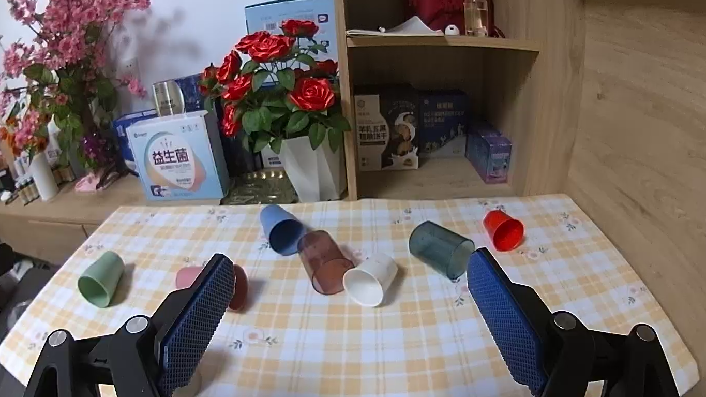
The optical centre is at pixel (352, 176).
Using the camera axes x right, y down, z forward, what are the x, y, z coordinates of the flower vase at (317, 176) in centimetres?
(-6.8, 0.6, 71.1)

What are the camera-frame x, y, z coordinates of the beige cup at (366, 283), in centimetres? The axes are x right, y down, z forward.
(2.7, 16.0, 44.7)

